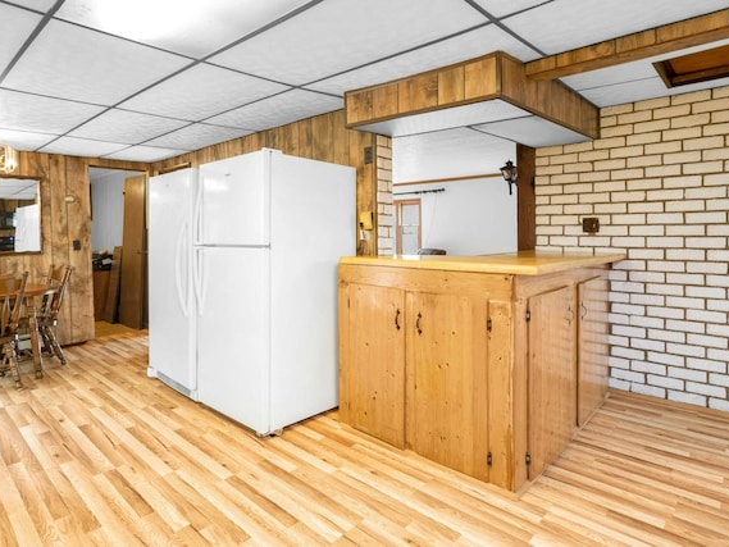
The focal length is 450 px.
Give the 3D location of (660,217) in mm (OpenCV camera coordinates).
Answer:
(2102, -401, 3268)

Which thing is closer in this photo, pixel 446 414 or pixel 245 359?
pixel 446 414

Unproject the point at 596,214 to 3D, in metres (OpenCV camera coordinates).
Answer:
(1.80, -0.46, 3.57)

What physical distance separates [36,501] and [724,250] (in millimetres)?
4190

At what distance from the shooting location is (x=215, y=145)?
193 inches

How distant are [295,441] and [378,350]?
760 mm

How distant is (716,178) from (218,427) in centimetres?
366

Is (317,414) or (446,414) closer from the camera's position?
(446,414)

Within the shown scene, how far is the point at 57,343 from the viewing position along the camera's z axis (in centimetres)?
441

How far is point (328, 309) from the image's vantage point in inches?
123

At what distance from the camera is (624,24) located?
2125 mm

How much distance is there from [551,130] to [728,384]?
207 cm

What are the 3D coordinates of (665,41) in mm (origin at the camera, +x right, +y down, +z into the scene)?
(1403, -1081, 2144)

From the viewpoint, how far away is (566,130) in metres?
3.14

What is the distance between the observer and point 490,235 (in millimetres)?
8664

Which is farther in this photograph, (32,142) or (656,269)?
(32,142)

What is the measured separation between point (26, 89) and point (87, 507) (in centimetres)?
259

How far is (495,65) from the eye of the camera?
93.9 inches

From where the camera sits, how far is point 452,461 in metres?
2.35

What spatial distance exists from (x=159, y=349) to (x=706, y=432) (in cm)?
396

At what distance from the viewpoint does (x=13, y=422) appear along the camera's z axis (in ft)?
9.81

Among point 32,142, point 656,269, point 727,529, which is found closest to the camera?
point 727,529

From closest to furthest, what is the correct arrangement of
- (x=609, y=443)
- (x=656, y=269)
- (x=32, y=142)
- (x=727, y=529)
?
1. (x=727, y=529)
2. (x=609, y=443)
3. (x=656, y=269)
4. (x=32, y=142)
